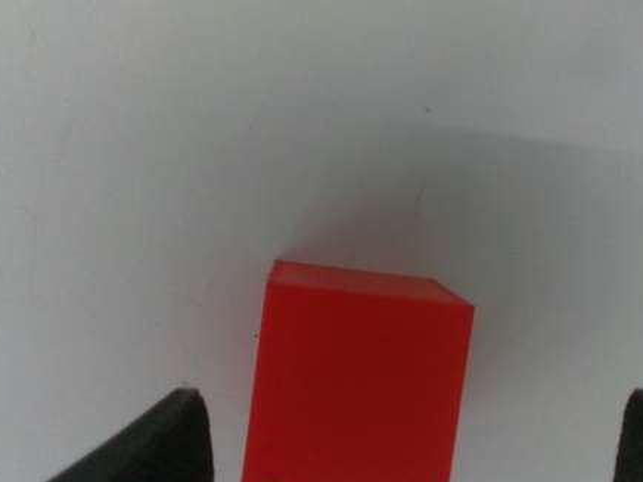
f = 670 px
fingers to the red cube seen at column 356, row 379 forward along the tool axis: 30 millimetres
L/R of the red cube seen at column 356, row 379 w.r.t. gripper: left
